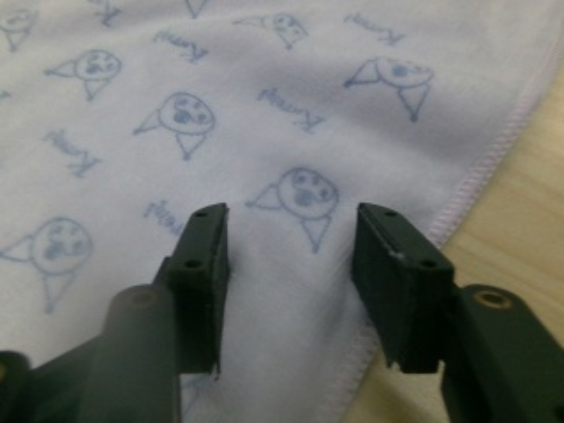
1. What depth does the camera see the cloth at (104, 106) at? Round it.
Roughly 16 centimeters
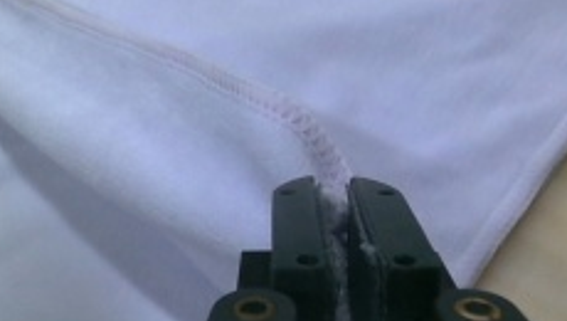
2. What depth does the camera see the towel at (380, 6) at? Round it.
Roughly 25 centimeters
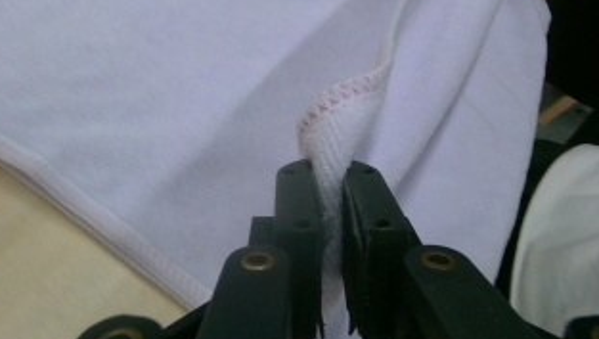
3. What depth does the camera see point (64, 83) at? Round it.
Roughly 17 centimeters
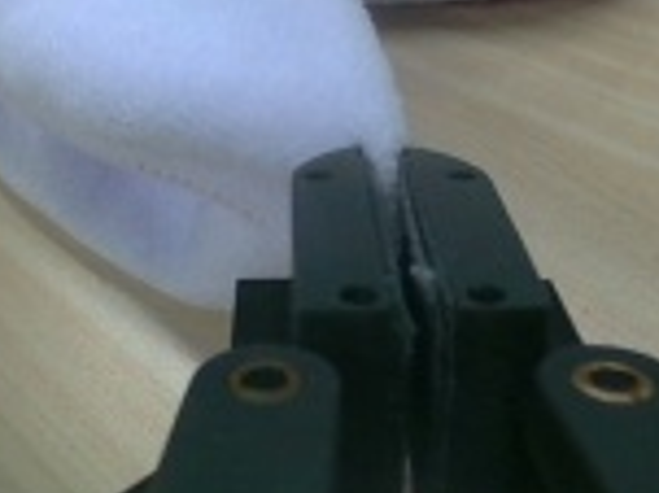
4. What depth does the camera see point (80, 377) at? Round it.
Roughly 17 centimeters
